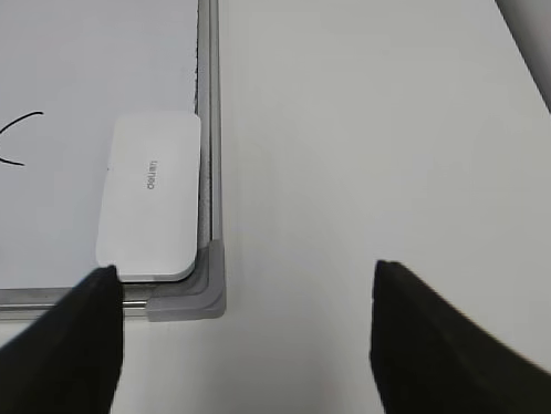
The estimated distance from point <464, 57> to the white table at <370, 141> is 5.6 inches.
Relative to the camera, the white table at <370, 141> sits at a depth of 17.3 inches.
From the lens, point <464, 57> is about 19.7 inches away.
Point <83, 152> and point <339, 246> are 7.9 inches apart.
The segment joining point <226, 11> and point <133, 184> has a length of 9.5 inches.
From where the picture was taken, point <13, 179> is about 15.1 inches away.
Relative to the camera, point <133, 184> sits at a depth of 14.0 inches.
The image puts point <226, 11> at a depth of 20.3 inches.
